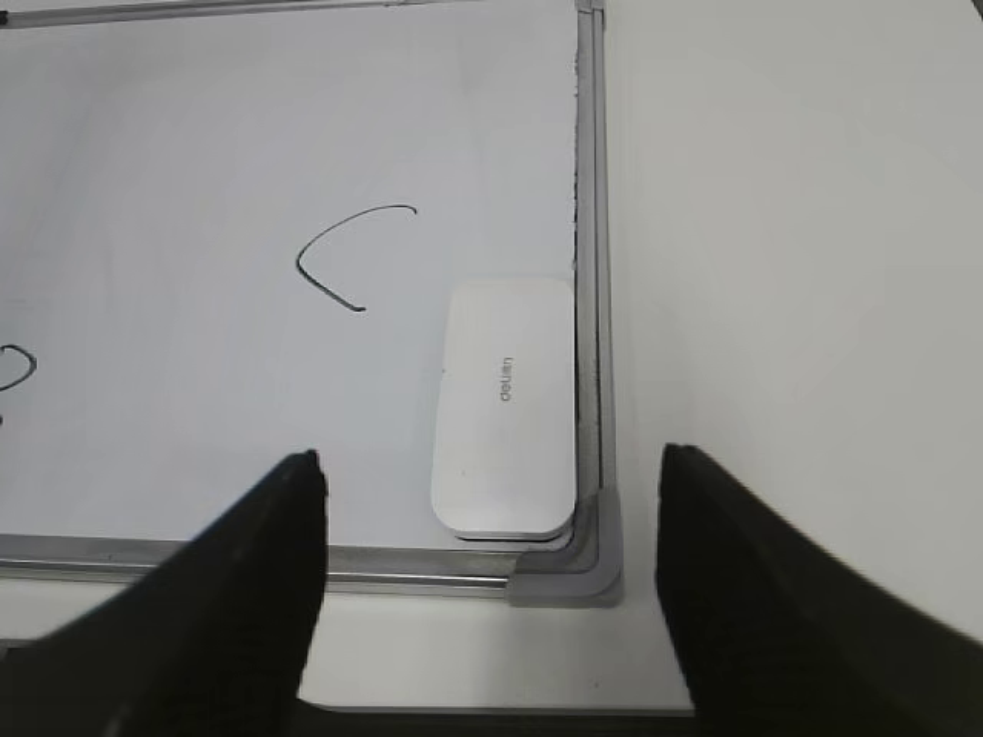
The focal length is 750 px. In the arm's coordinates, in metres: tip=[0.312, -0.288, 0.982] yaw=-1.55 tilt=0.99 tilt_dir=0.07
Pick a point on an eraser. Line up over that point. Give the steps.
Eraser: at (506, 406)
Spot straight below the gripper: (523, 689)
Error right in the image ~ -0.002 m
Error up in the image ~ 0.122 m
Image right, in the arm's axes = (cos(yaw), sin(yaw)) = (cos(-1.55), sin(-1.55)) = (0.021, -1.000)
Image up, in the arm's axes = (-sin(yaw), cos(yaw)) = (1.000, 0.021)
Move = error right * image right + error up * image up = -0.002 * (0.021, -1.000) + 0.122 * (1.000, 0.021) = (0.122, 0.005) m
Target = tip + move = (0.312, -0.288) + (0.122, 0.005) = (0.434, -0.283) m
Length of the move = sqrt(0.122**2 + 0.005**2) = 0.122 m
Lined up already (within 0.02 m)? 0.122 >= 0.02, so no
